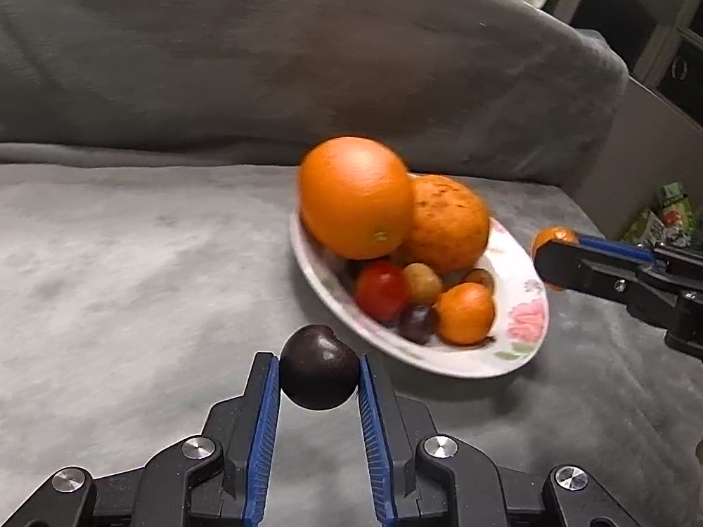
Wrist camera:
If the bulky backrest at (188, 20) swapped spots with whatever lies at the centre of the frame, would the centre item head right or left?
Left.
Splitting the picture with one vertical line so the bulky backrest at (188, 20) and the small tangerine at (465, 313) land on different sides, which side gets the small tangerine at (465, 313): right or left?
Right.
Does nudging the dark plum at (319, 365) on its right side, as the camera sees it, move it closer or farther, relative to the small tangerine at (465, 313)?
Farther.
